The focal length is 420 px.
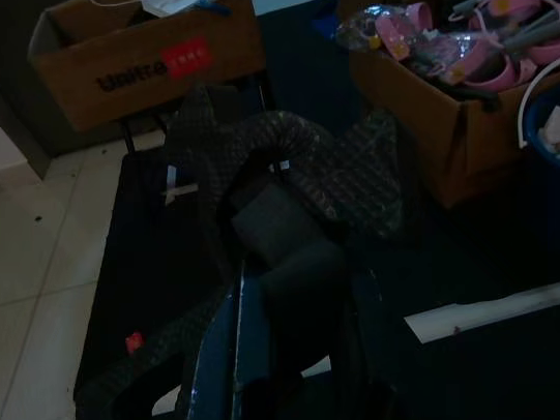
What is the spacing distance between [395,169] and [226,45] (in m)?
0.85

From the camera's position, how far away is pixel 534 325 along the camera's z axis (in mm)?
762

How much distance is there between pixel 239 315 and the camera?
0.08 m

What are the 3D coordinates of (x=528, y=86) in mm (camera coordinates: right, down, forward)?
(451, -225, 775)

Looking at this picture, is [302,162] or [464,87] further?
[464,87]

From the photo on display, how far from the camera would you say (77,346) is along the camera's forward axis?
3.304 ft

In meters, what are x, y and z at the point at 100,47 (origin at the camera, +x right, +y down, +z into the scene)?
(-0.345, -0.314, 0.790)

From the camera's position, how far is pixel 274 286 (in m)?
0.08

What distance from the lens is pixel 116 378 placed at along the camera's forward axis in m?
0.09

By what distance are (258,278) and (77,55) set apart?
2.828 ft

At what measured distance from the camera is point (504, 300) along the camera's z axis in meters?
0.81

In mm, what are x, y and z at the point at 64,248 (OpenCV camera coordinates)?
(-641, 115, 1238)

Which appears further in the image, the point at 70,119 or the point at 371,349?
the point at 70,119

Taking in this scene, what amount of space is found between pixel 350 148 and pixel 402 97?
92.9 centimetres

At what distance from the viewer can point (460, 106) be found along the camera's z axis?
2.565 ft

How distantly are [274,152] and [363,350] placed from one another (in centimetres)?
4.7

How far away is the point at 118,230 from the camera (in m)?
1.23

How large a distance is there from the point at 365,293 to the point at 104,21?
1.14m

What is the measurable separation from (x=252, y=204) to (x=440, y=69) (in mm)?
875

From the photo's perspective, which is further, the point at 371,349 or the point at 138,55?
the point at 138,55

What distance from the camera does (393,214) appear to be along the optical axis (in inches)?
3.19
